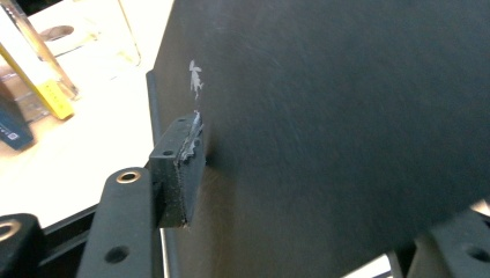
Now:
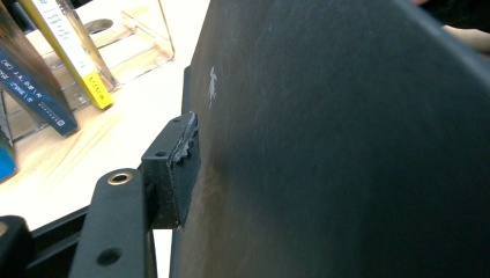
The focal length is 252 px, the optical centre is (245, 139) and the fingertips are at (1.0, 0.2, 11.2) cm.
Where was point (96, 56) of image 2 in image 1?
[54, 64]
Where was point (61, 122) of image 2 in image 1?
[14, 135]
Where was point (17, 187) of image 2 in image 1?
out of view
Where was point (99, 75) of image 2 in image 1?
[59, 84]
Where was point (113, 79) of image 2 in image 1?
[74, 87]
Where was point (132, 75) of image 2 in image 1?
[96, 83]
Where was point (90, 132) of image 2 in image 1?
[49, 144]
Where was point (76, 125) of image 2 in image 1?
[32, 138]
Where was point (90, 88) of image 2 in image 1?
[47, 98]
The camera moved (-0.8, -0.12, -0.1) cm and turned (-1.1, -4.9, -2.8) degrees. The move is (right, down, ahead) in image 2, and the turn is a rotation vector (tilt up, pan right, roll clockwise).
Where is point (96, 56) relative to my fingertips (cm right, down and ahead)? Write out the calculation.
Same point in image 1: (54, 64)
Lens distortion: small
With the camera's turn undone = (54, 64) rotated by (1.1, 4.9, 2.8) degrees = (89, 55)
Disparity in x = 89 - 96 = -7 px, too small to triangulate
Estimated depth ≈ 24.4 cm
Right of the camera ≈ -14.6 cm
Down from the camera ≈ -8.1 cm
From the fingertips = (right, down, depth) - fingertips = (-14.6, -8.1, 24.4) - (1.0, 0.2, 11.2) = (-15.6, -8.3, 13.2) cm
Between the fingers? no
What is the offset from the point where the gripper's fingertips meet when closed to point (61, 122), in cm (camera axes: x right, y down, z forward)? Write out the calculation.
Same point in image 1: (14, 135)
Lens distortion: small
With the camera's turn undone = (14, 135) rotated by (1.1, 4.9, 2.8) degrees = (51, 121)
Disparity in x = 51 - 61 = -10 px
Pixels from centre = 51 - 245 = -194 px
Depth = (focal length * move right - pixels from centre * move ahead) / disparity = (252 * (-0.8) - (-194) * (-0.1)) / (-10) = (-201.6 - 19.4) / (-10) = -221 / (-10) = 22.1 cm
Right of the camera ≈ -16.3 cm
Down from the camera ≈ -1.5 cm
From the fingertips = (right, down, depth) - fingertips = (-16.3, -1.5, 22.1) - (1.0, 0.2, 11.2) = (-17.3, -1.7, 10.9) cm
Between the fingers? no
